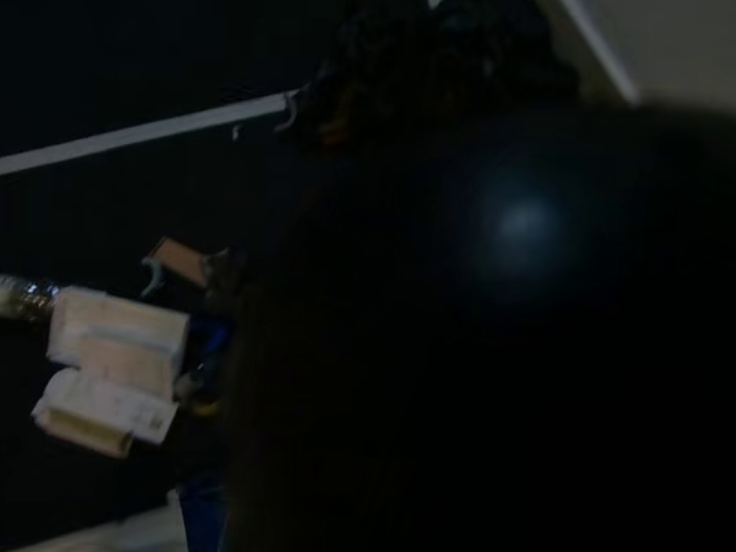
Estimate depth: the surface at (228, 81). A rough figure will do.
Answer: 93 centimeters
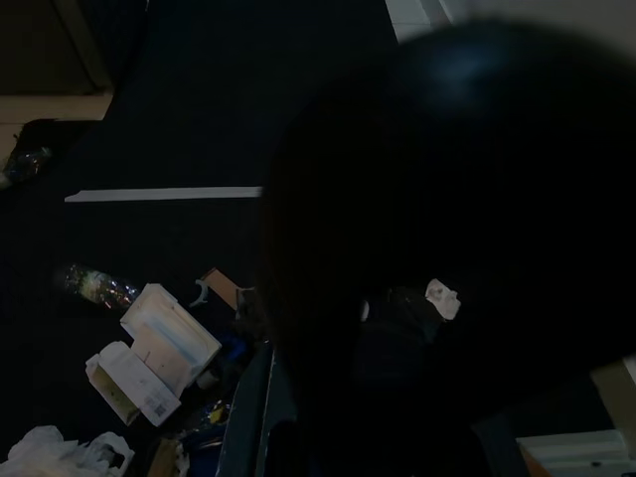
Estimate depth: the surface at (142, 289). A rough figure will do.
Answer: 79 centimeters
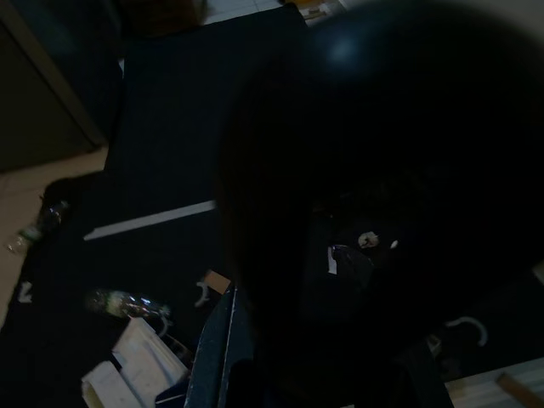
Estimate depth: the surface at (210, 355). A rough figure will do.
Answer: 7 centimeters
